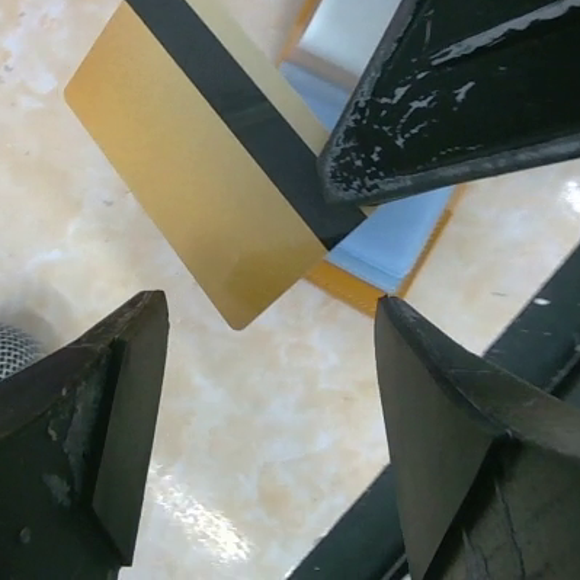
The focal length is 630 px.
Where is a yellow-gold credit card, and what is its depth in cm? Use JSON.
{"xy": [202, 125], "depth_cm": 15.4}
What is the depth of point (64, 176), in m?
0.308
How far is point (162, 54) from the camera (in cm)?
15.7
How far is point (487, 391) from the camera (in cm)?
8.7
